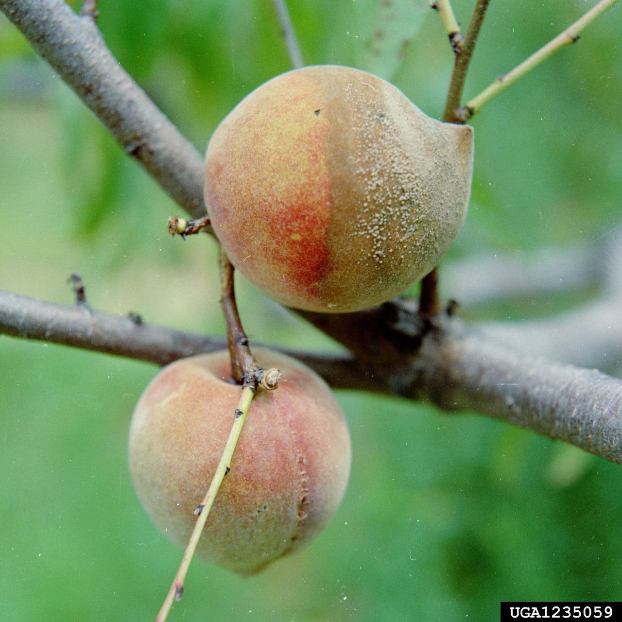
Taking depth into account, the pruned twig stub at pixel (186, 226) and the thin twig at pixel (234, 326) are 28 mm apart.
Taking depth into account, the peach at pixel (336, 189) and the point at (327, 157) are 7 mm apart.
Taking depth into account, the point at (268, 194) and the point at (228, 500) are 72 mm apart.
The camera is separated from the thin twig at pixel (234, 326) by 256 mm.
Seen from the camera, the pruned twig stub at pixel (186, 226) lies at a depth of 250 mm.
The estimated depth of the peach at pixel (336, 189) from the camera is 228 mm.
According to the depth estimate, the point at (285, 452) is 246 mm from the camera.
